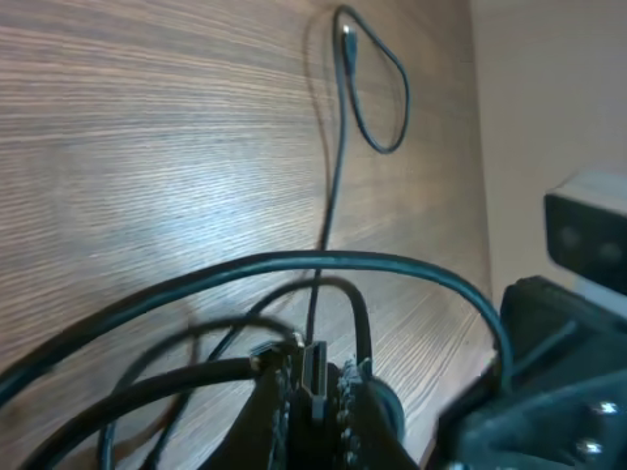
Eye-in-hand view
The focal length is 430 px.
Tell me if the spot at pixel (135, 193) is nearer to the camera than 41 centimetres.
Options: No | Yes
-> Yes
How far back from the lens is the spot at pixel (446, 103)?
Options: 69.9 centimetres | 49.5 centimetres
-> 69.9 centimetres
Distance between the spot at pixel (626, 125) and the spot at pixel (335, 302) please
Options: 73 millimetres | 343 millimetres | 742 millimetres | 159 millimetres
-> 742 millimetres
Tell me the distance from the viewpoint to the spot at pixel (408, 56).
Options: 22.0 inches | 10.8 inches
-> 22.0 inches
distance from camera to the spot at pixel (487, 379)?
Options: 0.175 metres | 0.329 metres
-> 0.175 metres
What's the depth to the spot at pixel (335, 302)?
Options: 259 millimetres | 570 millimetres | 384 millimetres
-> 384 millimetres
